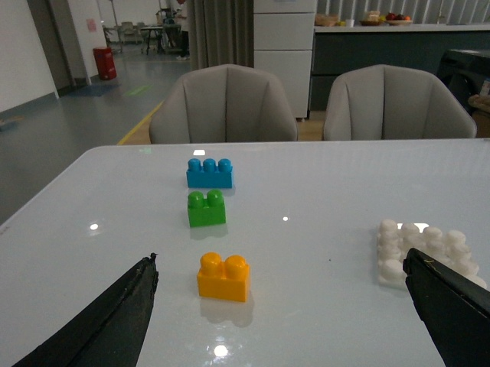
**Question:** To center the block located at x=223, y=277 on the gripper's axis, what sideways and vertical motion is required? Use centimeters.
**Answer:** 3.5 cm left / 21.9 cm down

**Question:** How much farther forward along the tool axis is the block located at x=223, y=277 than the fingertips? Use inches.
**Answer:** 7.8 in

